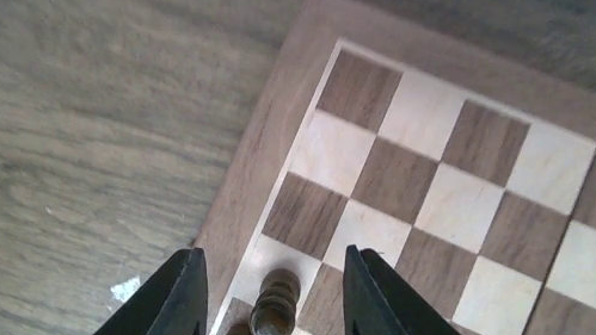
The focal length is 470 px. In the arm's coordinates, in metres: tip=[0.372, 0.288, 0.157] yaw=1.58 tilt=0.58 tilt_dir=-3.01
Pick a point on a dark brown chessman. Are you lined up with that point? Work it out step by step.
Dark brown chessman: pixel (272, 317)
Going straight down, the gripper lands at: (295, 221)
Gap right in the picture ~ -0.005 m
Gap up in the picture ~ -0.027 m
Picture right, in the arm's axes = (cos(yaw), sin(yaw)) = (cos(1.58), sin(1.58)) = (-0.009, 1.000)
Picture up, in the arm's axes = (-sin(yaw), cos(yaw)) = (-1.000, -0.009)
Move = gap right * picture right + gap up * picture up = -0.005 * (-0.009, 1.000) + (-0.027) * (-1.000, -0.009) = (0.027, -0.005) m
Goal = tip + move = (0.372, 0.288) + (0.027, -0.005) = (0.399, 0.283) m
Length of the move = sqrt(0.027**2 + (-0.005)**2) = 0.027 m
Lined up (within 0.02 m)? 0.027 >= 0.02, so no
